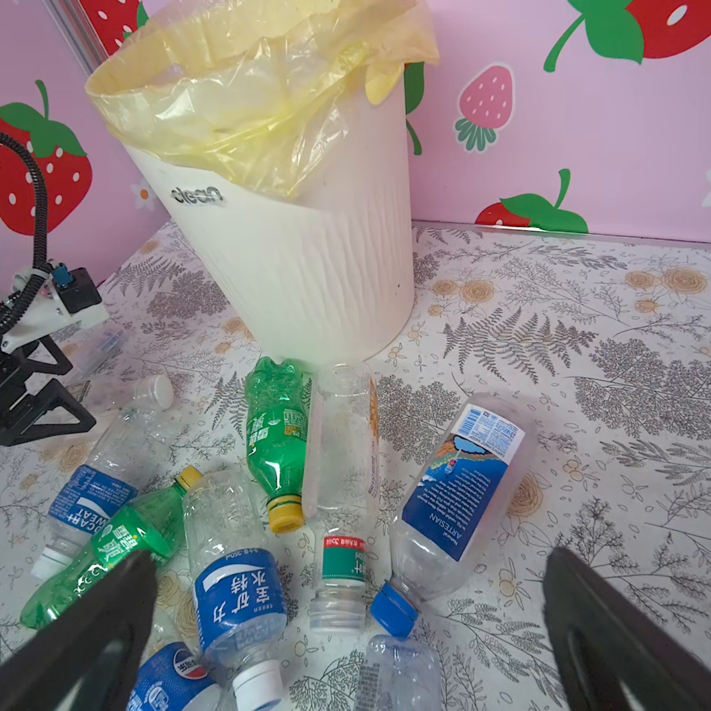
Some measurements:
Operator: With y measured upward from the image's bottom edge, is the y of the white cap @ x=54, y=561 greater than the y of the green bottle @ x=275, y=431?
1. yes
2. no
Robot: 2
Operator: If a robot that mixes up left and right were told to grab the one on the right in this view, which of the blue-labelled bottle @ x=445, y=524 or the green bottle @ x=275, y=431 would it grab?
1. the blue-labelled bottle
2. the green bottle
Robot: 2
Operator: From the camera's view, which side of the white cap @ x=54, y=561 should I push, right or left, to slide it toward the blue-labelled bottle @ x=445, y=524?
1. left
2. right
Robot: 1
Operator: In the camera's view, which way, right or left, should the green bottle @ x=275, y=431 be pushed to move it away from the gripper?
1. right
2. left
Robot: 2
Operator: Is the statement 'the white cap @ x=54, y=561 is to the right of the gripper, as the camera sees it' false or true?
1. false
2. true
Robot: 1
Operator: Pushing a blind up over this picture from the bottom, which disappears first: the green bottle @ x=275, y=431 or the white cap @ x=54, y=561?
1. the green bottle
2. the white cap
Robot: 2
